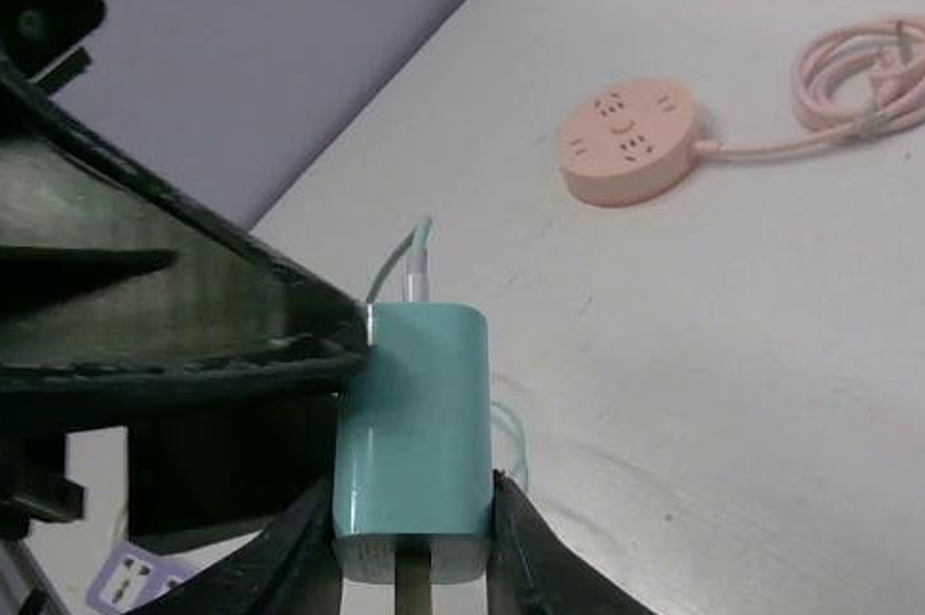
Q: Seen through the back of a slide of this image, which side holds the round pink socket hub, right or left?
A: left
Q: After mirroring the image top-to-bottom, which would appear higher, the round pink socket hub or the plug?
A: the plug
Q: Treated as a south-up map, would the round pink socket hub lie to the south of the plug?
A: yes
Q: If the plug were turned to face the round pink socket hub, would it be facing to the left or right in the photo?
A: right
